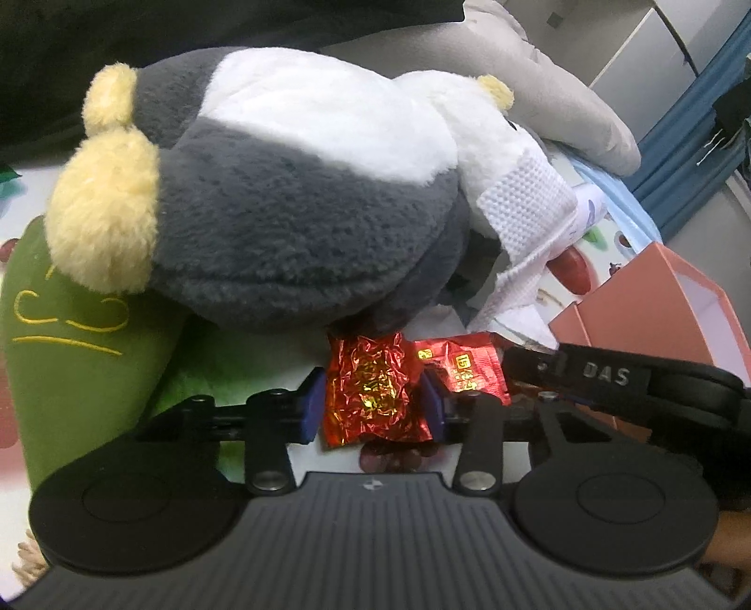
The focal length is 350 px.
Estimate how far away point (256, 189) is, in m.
0.096
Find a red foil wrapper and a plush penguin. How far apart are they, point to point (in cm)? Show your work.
Red foil wrapper: at (375, 394), depth ≈ 15.7 cm
Plush penguin: at (291, 196), depth ≈ 10.1 cm
Offset in the image plane ≈ 7.9 cm
Depth offset = 15.7 - 10.1 = 5.6 cm
Total distance = sqrt(offset in the image plane^2 + depth offset^2) = sqrt(7.9^2 + 5.6^2) = 9.7 cm
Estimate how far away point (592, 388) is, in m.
0.126
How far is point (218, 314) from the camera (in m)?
0.104
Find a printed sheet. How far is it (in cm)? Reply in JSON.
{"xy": [605, 235], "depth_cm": 44.0}
